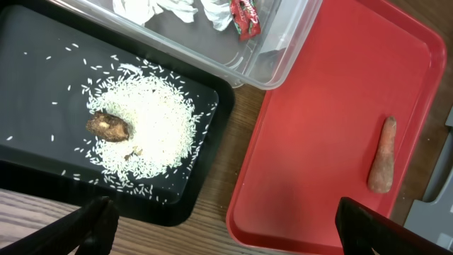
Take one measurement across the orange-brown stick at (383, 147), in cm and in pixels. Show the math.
Physical span ≈ 12.3 cm
Endpoints: (379, 192), (387, 117)
Span in pixels = √((387 - 379)² + (192 - 117)²) = 75 px
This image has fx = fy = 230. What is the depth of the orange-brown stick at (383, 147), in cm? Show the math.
Distance from the camera = focal length · physical span / span in pixels = 230 · 12.3 / 75 = 37.7 cm
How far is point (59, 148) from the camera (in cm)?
26.2
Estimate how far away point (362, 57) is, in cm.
35.6
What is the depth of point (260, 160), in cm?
33.5
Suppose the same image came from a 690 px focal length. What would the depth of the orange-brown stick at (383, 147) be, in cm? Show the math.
Distance from the camera = focal length · physical span / span in pixels = 690 · 12.3 / 75 = 113.2 cm
